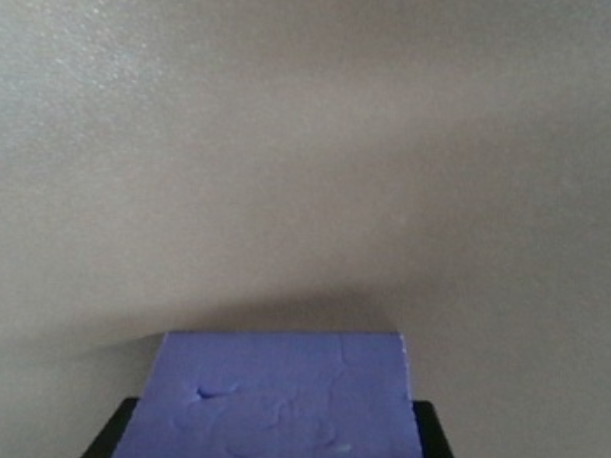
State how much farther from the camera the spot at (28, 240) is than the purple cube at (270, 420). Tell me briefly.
The gap is 3.0 cm.
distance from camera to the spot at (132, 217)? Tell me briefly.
Maybe 16.4 cm.
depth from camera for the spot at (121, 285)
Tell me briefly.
It's roughly 16.9 cm from the lens.
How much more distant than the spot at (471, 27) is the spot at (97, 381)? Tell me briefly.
by 2.8 cm
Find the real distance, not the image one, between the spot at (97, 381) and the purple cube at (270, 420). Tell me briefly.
Approximately 6.3 cm.
